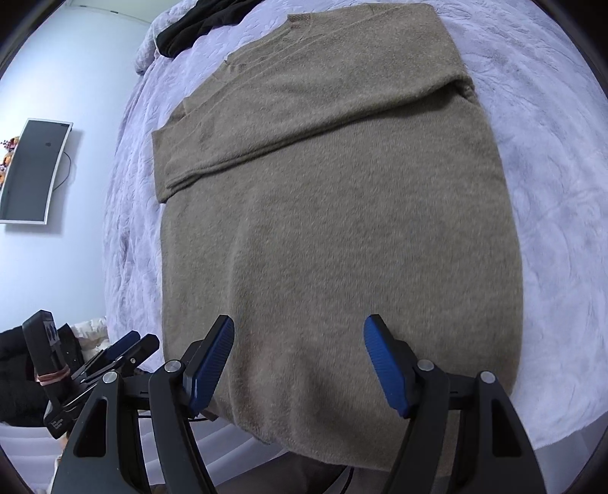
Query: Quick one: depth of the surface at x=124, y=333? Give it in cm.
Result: 44.7 centimetres
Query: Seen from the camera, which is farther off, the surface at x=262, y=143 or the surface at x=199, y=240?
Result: the surface at x=199, y=240
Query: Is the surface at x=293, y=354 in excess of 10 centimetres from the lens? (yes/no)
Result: yes
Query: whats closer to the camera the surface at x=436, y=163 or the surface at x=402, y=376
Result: the surface at x=402, y=376
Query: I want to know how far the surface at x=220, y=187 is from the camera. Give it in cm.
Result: 24.3 centimetres
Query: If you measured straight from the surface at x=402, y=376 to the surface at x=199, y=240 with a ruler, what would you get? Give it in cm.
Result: 25.1 centimetres
